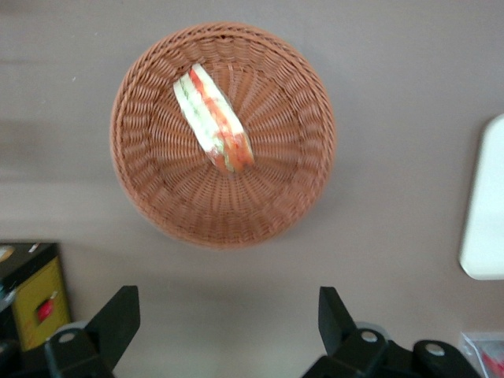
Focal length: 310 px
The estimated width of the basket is 291 millimetres.
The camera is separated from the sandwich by 347 millimetres.
